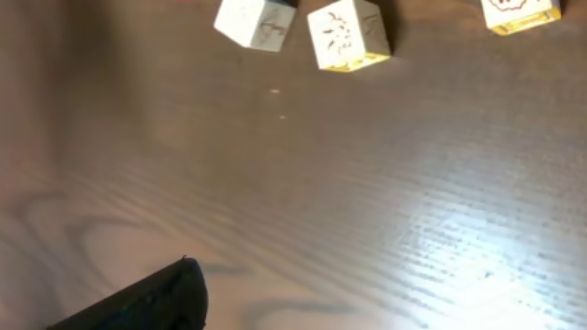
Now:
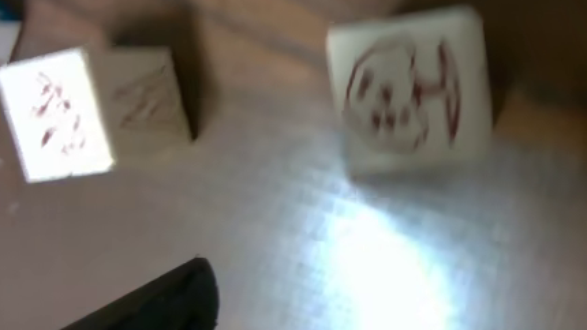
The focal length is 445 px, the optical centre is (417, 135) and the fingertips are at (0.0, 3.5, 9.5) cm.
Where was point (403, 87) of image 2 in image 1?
out of view
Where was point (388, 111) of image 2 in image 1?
out of view
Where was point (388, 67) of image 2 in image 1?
out of view
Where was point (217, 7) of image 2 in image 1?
out of view
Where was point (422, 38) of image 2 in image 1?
out of view
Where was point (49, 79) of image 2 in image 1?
[334, 15]
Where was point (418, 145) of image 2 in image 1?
[523, 4]
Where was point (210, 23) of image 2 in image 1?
out of view
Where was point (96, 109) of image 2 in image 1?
[358, 24]
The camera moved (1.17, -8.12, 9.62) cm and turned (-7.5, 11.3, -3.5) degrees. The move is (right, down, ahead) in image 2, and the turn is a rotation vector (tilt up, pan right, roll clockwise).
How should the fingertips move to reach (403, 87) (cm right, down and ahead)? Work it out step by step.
In image 1: out of view, so can't triangulate
Depth ~ 9.0 cm
Right of the camera = (x - centre x) * depth / focal length = (403 - 417) * 9.0 / 445 = -0.3 cm
Down from the camera = (y - centre y) * depth / focal length = (87 - 135) * 9.0 / 445 = -1.0 cm
From the fingertips = (right, down, depth) - fingertips = (-0.3, -1.0, 9.0) - (0.0, 3.5, 9.5) = (-0.3, -4.5, -0.5) cm
If I closed now, would that point be between the fingertips? no
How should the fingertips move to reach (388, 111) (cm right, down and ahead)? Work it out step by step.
In image 1: out of view, so can't triangulate
Depth ~ 9.2 cm
Right of the camera = (x - centre x) * depth / focal length = (388 - 417) * 9.2 / 445 = -0.6 cm
Down from the camera = (y - centre y) * depth / focal length = (111 - 135) * 9.2 / 445 = -0.5 cm
From the fingertips = (right, down, depth) - fingertips = (-0.6, -0.5, 9.2) - (0.0, 3.5, 9.5) = (-0.6, -4.0, -0.3) cm
If I closed now, would that point be between the fingertips? no
